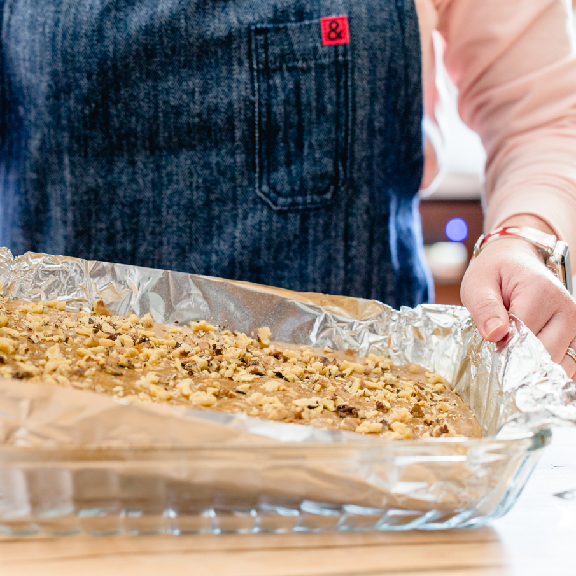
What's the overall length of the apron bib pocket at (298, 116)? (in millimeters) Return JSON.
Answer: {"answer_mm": 133}
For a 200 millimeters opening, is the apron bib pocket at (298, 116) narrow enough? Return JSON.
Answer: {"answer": true}
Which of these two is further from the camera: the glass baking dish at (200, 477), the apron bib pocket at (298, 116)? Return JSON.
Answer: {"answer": "apron bib pocket"}
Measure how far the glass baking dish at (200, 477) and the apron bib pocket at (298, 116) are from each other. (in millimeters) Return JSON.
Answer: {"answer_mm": 358}
